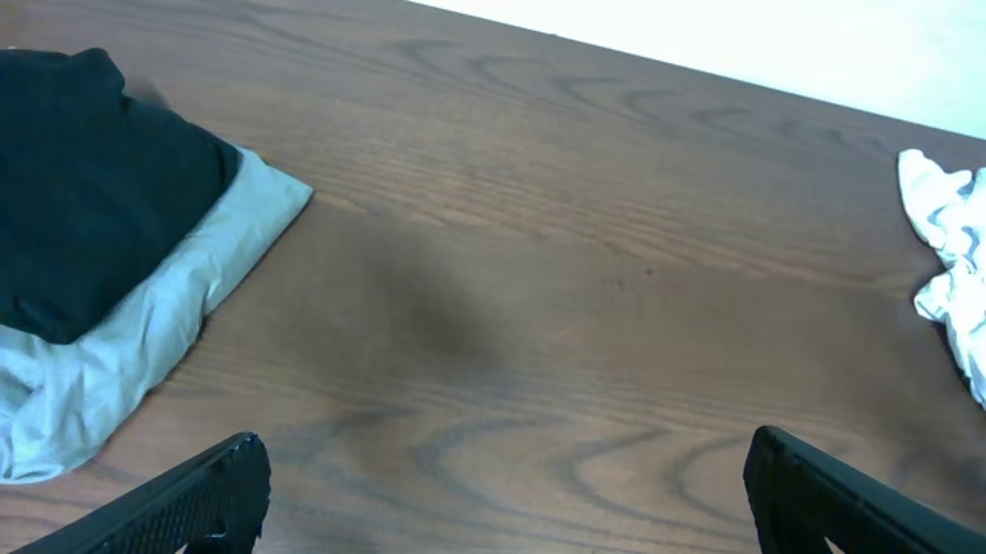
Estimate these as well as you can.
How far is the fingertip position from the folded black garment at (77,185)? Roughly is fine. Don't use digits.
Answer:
thirty-six centimetres
